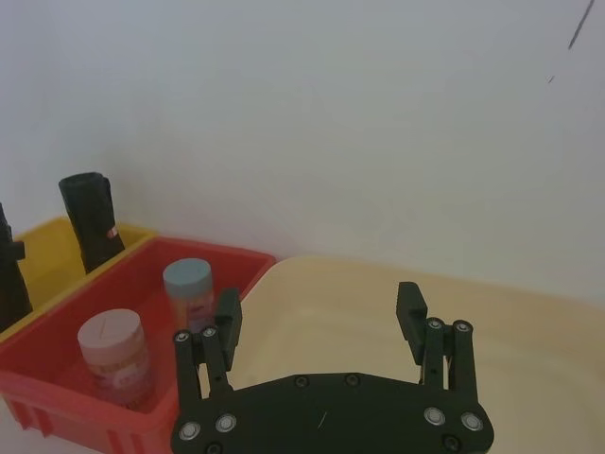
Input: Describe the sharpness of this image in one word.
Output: Soft
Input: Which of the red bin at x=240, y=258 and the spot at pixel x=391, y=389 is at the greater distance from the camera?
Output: red bin at x=240, y=258
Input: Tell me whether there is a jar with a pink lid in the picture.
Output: Yes, there is.
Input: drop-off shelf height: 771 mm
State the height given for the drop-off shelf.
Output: The drop-off shelf height is given as 771 mm.
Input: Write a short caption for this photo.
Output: Robot gripper facing colourful storage bins
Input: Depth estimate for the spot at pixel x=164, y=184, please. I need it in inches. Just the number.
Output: 18.7
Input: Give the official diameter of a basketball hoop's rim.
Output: A regulation basketball rim is 18 inches, or about 46 cm, across on the inside.
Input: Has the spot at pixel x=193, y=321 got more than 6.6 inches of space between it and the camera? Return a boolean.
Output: True
